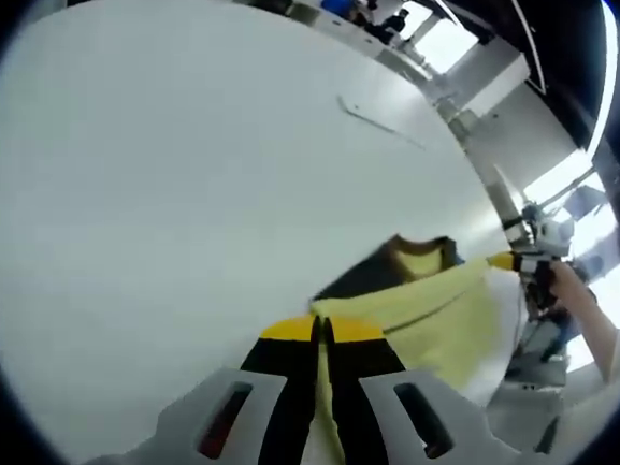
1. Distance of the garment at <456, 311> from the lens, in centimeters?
Around 24 cm
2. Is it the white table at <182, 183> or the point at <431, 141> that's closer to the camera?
The white table at <182, 183>
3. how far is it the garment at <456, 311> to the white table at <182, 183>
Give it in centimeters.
Around 34 cm
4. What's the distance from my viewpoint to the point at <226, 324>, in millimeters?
Around 136 mm
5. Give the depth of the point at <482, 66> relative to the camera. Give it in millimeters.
Around 2355 mm
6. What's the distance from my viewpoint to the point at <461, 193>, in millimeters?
Around 481 mm
